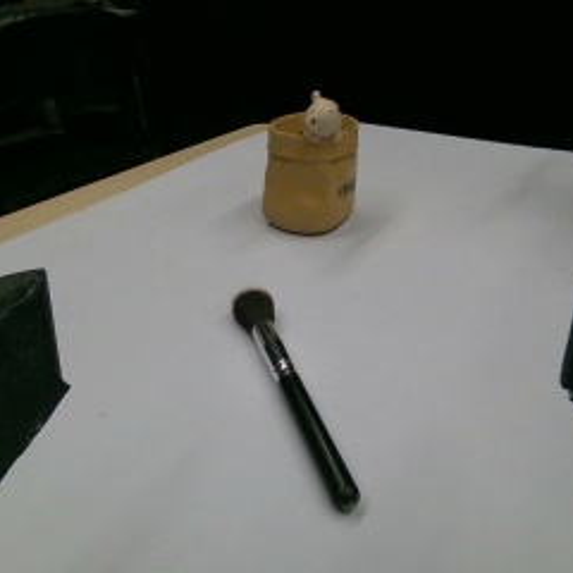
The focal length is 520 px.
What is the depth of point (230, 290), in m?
0.351
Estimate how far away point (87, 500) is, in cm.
21.3
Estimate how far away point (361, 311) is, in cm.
32.5
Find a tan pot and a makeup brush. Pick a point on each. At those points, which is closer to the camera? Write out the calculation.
Tan pot: at (311, 168), depth ≈ 38.8 cm
Makeup brush: at (254, 304), depth ≈ 30.6 cm
Compare the depths: 30.6 < 38.8
Closer to the camera: makeup brush
